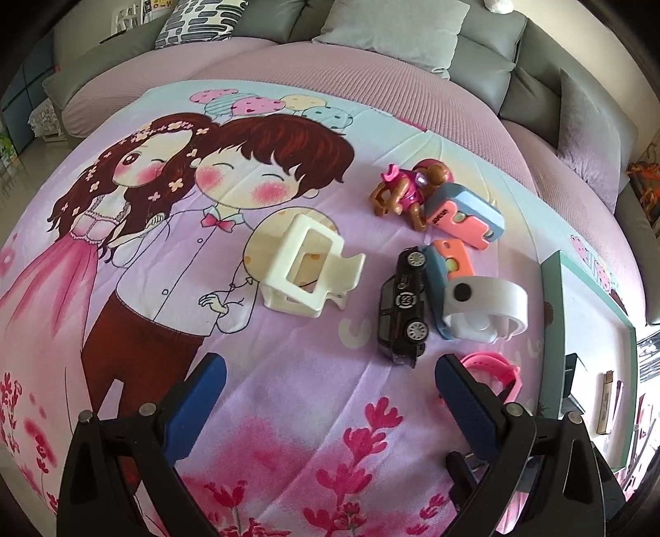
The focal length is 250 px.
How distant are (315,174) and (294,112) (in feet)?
0.385

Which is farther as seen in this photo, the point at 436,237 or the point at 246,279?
the point at 436,237

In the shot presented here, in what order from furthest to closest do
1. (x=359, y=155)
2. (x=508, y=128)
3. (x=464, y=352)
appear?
(x=508, y=128), (x=359, y=155), (x=464, y=352)

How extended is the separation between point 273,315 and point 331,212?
8.7 cm

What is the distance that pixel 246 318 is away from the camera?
14.1 cm

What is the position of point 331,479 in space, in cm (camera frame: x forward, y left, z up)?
(10.8, -0.1, -10.5)

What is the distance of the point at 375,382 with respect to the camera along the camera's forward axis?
137mm

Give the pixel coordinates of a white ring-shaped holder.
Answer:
(483, 306)

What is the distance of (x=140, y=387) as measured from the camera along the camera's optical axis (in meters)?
0.108

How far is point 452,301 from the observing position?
0.381ft

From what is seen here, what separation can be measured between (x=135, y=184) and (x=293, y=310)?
0.611ft

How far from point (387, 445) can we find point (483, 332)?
0.290ft

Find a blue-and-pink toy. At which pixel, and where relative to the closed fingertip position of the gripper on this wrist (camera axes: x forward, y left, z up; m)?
(466, 219), offset (0.038, -0.105, 0.085)

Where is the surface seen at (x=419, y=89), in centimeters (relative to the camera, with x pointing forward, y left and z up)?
(37.5, -18.3, 39.4)

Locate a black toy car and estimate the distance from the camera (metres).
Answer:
(402, 306), 0.133 metres

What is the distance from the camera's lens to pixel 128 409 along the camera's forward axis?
100 millimetres

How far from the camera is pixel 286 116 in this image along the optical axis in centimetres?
23.1

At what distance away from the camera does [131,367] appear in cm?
11.2

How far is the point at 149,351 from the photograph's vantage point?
4.69 inches

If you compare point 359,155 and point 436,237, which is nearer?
point 436,237

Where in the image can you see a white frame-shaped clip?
[305,268]

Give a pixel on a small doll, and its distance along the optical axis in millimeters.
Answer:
(406, 190), 166 millimeters
